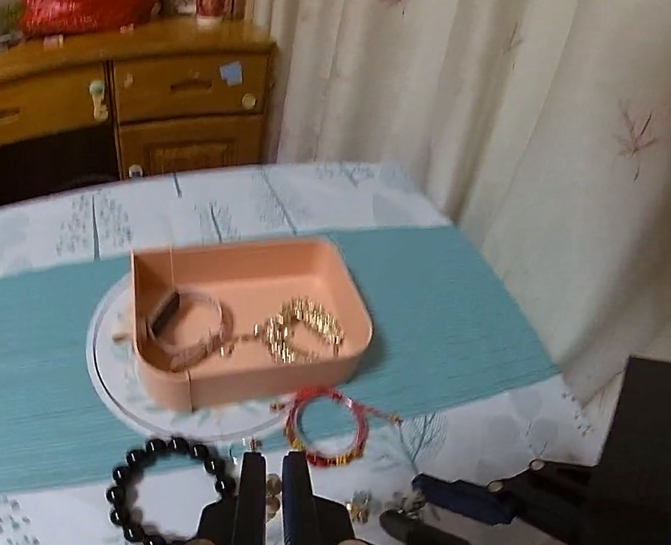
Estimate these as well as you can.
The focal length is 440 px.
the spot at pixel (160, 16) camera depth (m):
0.976
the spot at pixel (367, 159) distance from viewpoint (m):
0.718
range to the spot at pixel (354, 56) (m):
0.605
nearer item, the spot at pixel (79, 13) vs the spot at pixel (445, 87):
spot at pixel (445, 87)
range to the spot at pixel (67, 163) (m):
0.867
